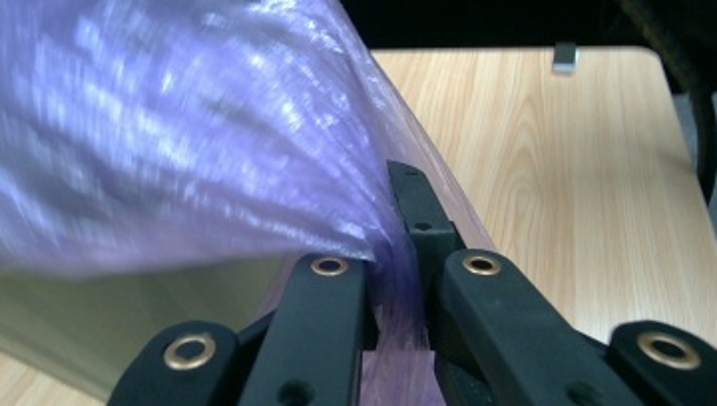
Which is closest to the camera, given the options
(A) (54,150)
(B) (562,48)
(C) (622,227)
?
(A) (54,150)

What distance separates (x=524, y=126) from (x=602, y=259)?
0.153m

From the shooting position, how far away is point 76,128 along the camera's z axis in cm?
10.2

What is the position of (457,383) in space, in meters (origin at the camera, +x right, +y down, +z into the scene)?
(0.017, 0.031, 0.076)

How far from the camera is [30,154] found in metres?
0.103

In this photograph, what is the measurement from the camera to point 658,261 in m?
0.281

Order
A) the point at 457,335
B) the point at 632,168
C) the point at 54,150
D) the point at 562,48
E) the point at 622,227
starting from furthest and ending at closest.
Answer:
the point at 562,48 → the point at 632,168 → the point at 622,227 → the point at 54,150 → the point at 457,335

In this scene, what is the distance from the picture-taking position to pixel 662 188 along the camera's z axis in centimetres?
32.3

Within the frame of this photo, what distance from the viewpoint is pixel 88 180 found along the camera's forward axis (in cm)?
9.9

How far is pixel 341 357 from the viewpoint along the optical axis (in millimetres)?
55

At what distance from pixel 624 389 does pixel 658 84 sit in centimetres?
46.0

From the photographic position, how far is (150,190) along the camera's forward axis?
0.318ft

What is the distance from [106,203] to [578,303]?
264mm

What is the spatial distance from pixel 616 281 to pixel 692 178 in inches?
4.75

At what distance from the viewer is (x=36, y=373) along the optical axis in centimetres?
28.8

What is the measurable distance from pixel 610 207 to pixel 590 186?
0.079 feet

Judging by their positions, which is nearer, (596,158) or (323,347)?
(323,347)

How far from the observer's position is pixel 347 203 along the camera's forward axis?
0.288 feet

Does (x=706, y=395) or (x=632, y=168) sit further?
(x=632, y=168)

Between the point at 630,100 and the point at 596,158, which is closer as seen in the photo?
the point at 596,158

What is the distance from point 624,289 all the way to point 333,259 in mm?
258

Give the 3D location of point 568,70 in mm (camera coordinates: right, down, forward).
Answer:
(216, -137, 447)

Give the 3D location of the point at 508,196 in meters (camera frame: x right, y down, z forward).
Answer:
(0.117, -0.006, 0.340)
